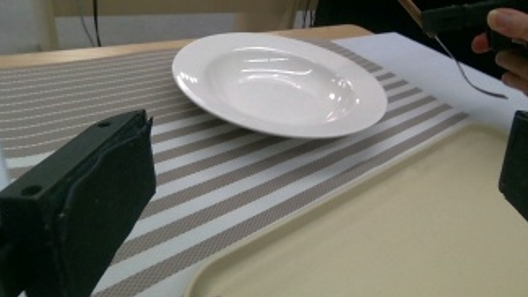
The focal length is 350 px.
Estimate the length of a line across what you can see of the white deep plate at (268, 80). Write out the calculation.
Physical span ~ 20.5 cm
Edge pixels: (172, 64), (386, 107)
Apparent span = sqrt((386 - 172)**2 + (107 - 64)**2) = 218 px
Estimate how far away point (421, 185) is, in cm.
29.9
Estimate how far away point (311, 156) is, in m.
0.310
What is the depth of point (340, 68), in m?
0.411
